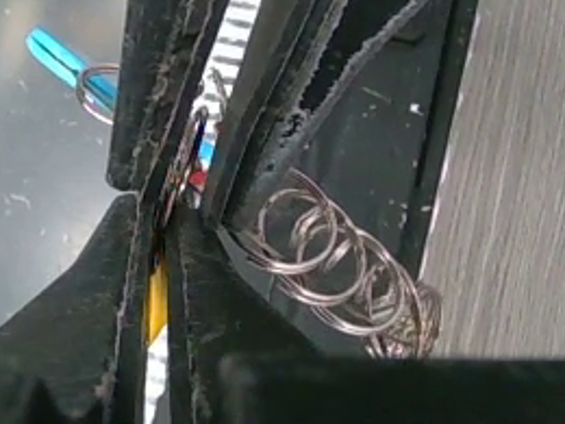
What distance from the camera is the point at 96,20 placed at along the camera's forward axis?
0.47 metres

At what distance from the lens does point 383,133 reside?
452 mm

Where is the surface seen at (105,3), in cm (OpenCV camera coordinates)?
(-10.1, -11.9, 47.0)

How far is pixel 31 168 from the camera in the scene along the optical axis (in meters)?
0.47

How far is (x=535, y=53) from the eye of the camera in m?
0.45

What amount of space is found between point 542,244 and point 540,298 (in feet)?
0.09

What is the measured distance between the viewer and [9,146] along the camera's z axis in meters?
0.47

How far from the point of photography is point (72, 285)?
0.329 ft

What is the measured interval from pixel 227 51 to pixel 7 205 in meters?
0.15

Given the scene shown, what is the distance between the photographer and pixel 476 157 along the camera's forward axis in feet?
1.48

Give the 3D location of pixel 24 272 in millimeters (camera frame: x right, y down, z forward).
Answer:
(-142, 34, 461)

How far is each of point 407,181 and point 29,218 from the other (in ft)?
0.67

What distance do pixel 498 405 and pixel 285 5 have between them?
0.07 meters

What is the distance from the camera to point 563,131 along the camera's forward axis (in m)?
0.45

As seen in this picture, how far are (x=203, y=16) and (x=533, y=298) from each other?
0.37 meters

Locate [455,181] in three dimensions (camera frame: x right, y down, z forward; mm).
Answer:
(87, -17, 449)

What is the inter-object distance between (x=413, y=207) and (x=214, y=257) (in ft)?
1.13

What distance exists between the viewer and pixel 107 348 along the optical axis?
0.271ft
